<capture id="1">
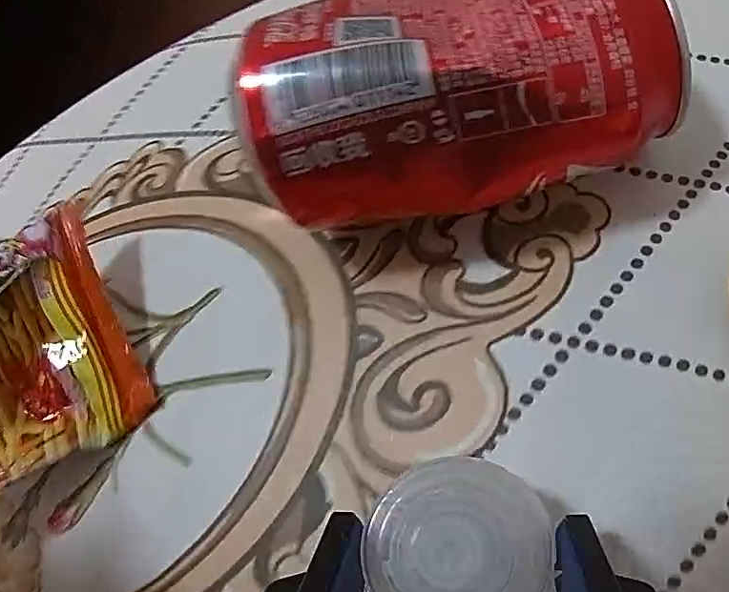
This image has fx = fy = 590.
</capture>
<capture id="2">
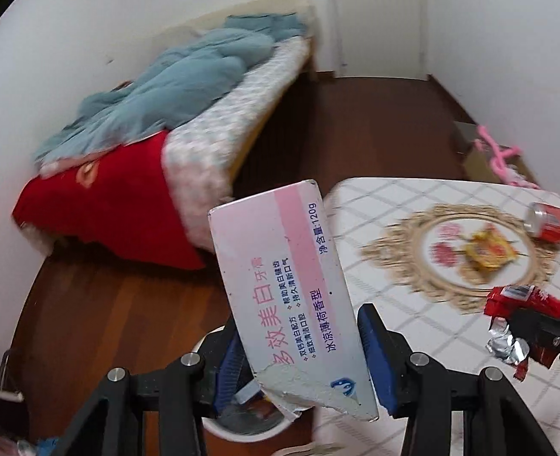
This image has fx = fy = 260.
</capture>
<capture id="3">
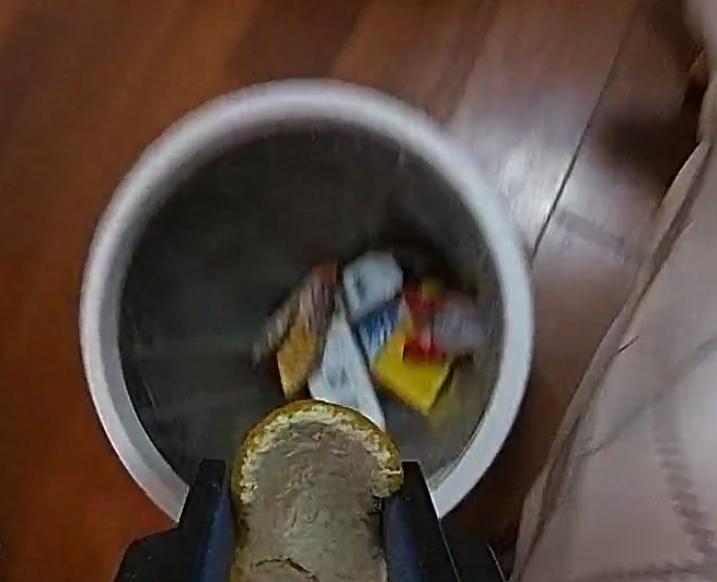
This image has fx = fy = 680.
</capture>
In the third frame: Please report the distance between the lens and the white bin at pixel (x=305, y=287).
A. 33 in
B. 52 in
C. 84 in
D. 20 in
D.
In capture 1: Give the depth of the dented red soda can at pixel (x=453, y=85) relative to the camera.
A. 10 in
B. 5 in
B.
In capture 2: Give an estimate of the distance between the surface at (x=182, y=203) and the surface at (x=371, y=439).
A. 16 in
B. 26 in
B.
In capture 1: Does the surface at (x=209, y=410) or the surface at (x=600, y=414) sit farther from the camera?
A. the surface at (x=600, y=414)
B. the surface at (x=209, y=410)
B.
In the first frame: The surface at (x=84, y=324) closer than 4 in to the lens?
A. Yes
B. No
B.
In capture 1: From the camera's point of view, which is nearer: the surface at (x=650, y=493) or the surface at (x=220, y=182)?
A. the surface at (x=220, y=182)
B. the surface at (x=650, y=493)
B.
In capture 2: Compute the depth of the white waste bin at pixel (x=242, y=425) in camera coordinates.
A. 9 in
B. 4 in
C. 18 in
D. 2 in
C.
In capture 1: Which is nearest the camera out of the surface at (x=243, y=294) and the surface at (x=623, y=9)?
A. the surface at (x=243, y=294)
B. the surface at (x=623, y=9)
B.
